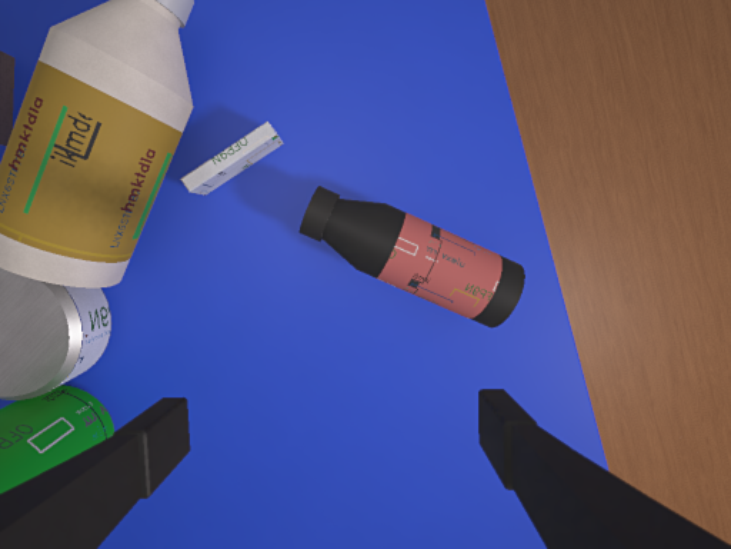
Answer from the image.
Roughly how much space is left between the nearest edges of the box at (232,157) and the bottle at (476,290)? 4cm
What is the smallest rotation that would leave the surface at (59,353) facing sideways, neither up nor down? 89°
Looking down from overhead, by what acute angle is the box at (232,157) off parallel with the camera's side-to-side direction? 32°
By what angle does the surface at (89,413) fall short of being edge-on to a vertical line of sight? 0°
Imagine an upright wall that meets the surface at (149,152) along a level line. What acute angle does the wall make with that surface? 20°
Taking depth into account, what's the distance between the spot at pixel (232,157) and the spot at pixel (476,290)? 16cm
